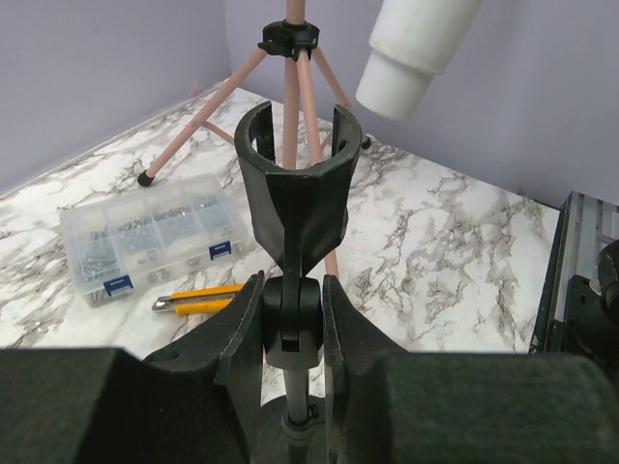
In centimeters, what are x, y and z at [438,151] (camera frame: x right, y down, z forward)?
(24.1, -16.4, 72.3)

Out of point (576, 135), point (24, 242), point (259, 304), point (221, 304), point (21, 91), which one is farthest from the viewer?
point (576, 135)

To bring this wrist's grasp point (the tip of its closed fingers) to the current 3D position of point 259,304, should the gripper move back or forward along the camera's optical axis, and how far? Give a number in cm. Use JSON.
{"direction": "back", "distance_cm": 3.0}

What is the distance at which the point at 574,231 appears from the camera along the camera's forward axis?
0.586 meters

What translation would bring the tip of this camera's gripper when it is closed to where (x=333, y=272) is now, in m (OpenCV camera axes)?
(0.029, 0.019, 0.260)

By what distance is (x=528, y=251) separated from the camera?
1.803 feet

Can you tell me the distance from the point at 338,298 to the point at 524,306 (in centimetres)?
45.3

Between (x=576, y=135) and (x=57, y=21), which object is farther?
(x=576, y=135)

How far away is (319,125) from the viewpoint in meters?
0.751

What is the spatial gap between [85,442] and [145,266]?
0.426 meters

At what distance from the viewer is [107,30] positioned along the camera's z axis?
59.6cm

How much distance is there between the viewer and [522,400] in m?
0.031

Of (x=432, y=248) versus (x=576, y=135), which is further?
(x=576, y=135)

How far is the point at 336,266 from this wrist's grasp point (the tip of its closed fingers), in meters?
0.264

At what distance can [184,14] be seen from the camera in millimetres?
707

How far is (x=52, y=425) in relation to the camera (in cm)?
3.1

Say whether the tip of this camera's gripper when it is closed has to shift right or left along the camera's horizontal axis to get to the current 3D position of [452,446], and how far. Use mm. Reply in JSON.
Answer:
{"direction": "right", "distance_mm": 17}

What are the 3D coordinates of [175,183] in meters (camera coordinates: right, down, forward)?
(-0.190, -0.074, 0.523)

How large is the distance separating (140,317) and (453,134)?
0.592m

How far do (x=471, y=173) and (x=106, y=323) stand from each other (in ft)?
2.116

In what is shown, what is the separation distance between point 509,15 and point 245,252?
1.664 ft

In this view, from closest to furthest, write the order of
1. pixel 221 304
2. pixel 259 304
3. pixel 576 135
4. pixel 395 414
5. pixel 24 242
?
pixel 395 414
pixel 259 304
pixel 221 304
pixel 24 242
pixel 576 135

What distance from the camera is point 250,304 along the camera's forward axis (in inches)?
4.40

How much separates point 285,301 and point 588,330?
447 millimetres

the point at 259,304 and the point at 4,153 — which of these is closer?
the point at 259,304

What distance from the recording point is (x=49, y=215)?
0.524m

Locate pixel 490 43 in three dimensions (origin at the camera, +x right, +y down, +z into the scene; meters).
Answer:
(0.273, -0.295, 0.574)
